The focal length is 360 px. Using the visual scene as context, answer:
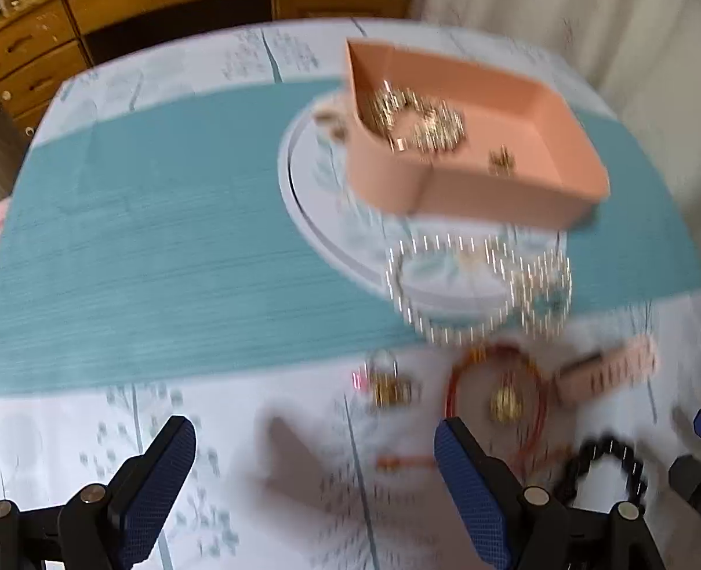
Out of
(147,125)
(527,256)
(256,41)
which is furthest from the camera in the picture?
(256,41)

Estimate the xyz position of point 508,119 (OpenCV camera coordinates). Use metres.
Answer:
(0.138, -0.144, 0.263)

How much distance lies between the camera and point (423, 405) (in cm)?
16.0

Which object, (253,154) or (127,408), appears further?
(253,154)

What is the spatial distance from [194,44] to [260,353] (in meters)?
0.331

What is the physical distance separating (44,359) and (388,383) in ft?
0.631

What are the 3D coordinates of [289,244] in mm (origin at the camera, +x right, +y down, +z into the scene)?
(-32, -22, 189)

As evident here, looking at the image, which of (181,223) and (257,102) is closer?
(181,223)

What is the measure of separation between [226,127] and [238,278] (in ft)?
0.405

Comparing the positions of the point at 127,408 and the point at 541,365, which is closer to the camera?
the point at 127,408

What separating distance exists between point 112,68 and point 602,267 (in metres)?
0.483

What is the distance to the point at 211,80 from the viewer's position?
0.254 metres

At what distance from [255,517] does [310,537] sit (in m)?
0.026

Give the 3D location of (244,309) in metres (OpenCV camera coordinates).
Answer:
(-0.052, 0.011, 0.171)

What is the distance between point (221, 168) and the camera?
0.209 m

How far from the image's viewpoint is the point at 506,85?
23.3cm

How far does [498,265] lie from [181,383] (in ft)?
0.600

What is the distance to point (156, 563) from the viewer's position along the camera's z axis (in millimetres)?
111

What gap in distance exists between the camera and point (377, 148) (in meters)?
0.161

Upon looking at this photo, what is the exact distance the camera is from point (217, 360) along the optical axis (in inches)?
6.24

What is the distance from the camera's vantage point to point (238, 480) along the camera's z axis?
5.35 inches

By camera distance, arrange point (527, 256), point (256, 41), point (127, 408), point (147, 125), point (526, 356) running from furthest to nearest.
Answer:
point (256, 41), point (147, 125), point (527, 256), point (526, 356), point (127, 408)

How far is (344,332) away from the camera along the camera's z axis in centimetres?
17.1
